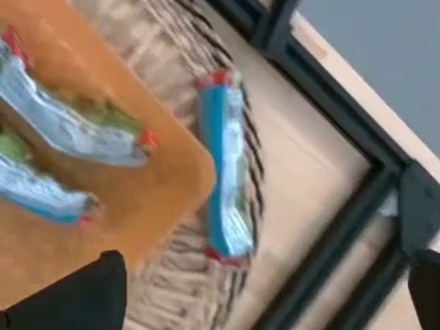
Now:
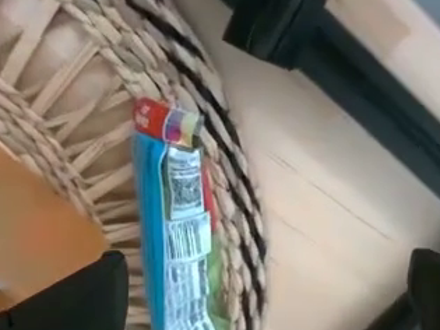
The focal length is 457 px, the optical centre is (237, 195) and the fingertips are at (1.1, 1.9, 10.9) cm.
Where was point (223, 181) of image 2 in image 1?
[242, 127]
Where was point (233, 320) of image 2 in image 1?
[245, 221]
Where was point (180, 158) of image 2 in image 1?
[233, 94]
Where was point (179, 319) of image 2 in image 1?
[224, 200]
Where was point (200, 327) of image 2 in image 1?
[231, 213]
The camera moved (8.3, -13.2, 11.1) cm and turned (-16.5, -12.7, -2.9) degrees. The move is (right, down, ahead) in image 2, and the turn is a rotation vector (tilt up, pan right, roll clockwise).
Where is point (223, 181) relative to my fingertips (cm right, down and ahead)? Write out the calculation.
Same point in image 1: (242, 127)
Lens distortion: small
Corrected for the turn = (242, 127) rotated by (16.5, 12.7, 2.9) degrees = (359, -20)
Parallax in y = -20 - 181 = -201 px
Pixels from centre = -20 - 195 = -215 px
Depth = (focal length * move down - pixels from centre * move ahead) / parallax = (457 * (-13.2) - (-215) * 11.1) / (-201) = (-6032.4 - (-2386.5)) / (-201) = -3645.9 / (-201) = 18.1 cm
Right of the camera = (x - centre x) * depth / focal length = (223 - 237) * 18.1 / 457 = -0.6 cm
Down from the camera = (y - centre y) * depth / focal length = (181 - 195) * 18.1 / 457 = -0.6 cm
Offset = (right, down, depth) - fingertips = (-0.6, -0.6, 18.1) - (1.1, 1.9, 10.9) = (-1.7, -2.5, 7.2) cm
Would the fingertips close on that exact spot? no
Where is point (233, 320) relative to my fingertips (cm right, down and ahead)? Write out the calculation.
Same point in image 1: (245, 221)
Lens distortion: small
Corrected for the turn = (245, 221) rotated by (16.5, 12.7, 2.9) degrees = (353, 89)
Parallax in y = 89 - 320 = -231 px
Pixels from centre = 89 - 195 = -106 px
Depth = (focal length * move down - pixels from centre * move ahead) / parallax = (457 * (-13.2) - (-106) * 11.1) / (-231) = (-6032.4 - (-1176.6)) / (-231) = -4855.8 / (-231) = 21.0 cm
Right of the camera = (x - centre x) * depth / focal length = (233 - 237) * 21.0 / 457 = -0.2 cm
Down from the camera = (y - centre y) * depth / focal length = (320 - 195) * 21.0 / 457 = 5.7 cm
Offset = (right, down, depth) - fingertips = (-0.2, 5.7, 21.0) - (1.1, 1.9, 10.9) = (-1.3, 3.8, 10.1) cm
Would the fingertips close on that exact spot? no
